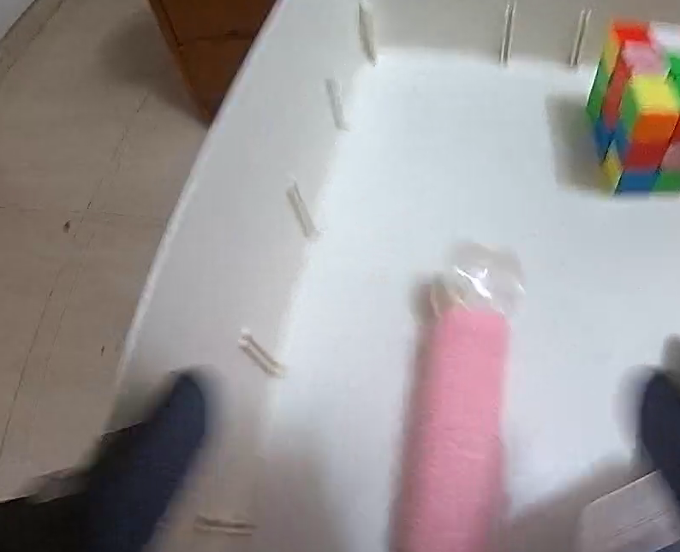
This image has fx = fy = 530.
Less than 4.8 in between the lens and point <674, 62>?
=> Nope
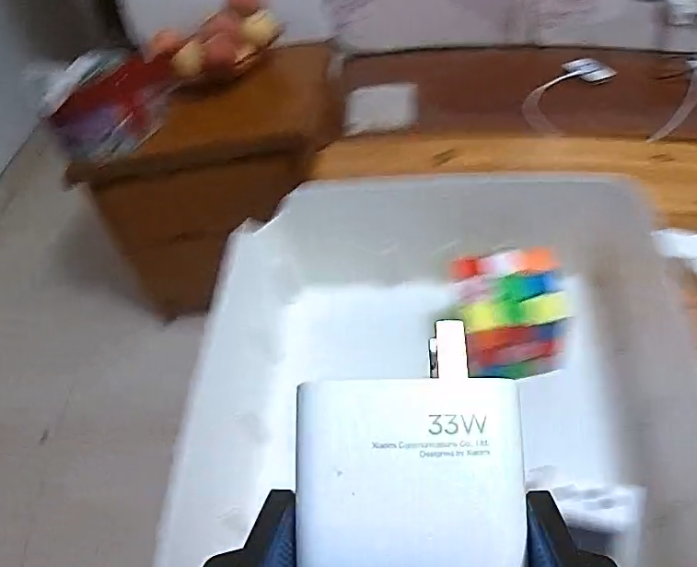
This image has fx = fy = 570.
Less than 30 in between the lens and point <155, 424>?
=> Nope
